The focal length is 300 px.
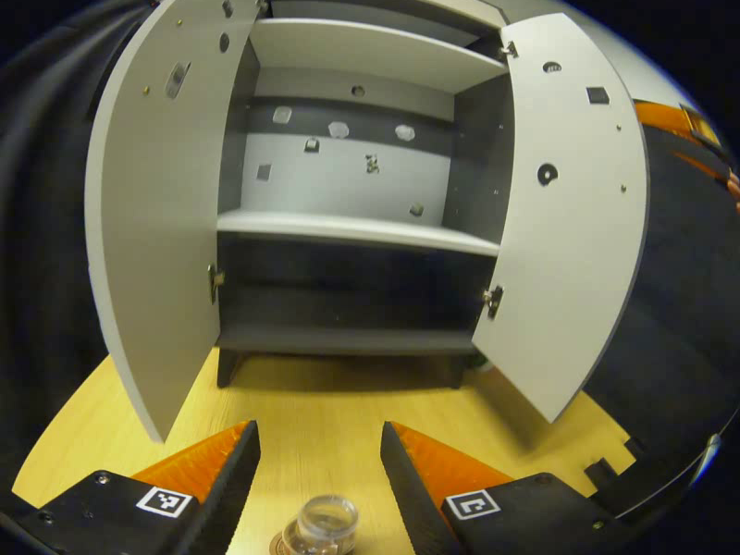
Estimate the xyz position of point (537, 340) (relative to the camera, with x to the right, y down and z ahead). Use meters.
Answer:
(0.228, 0.088, 0.342)

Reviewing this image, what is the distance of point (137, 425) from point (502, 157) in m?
0.763

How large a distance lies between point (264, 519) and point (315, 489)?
78 mm

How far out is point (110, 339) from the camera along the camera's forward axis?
0.142 metres

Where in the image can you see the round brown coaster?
(277, 549)

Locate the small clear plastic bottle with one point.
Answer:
(322, 528)

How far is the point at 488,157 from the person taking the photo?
502 mm

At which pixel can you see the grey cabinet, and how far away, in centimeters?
(349, 228), 38.9 centimeters

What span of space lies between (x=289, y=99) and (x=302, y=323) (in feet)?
1.829

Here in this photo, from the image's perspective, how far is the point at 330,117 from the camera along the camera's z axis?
57.5 cm

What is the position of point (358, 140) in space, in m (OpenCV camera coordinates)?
(-0.015, -0.354, 0.605)

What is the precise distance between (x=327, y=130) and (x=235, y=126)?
21.8 cm

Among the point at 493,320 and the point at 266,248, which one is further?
the point at 266,248

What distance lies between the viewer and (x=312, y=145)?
59.1 cm

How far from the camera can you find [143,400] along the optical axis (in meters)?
0.162

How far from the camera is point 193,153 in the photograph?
0.239m

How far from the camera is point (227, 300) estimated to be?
0.480 meters

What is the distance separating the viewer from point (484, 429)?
1.323 ft

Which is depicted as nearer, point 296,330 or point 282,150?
point 296,330

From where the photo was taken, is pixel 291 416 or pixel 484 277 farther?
pixel 484 277
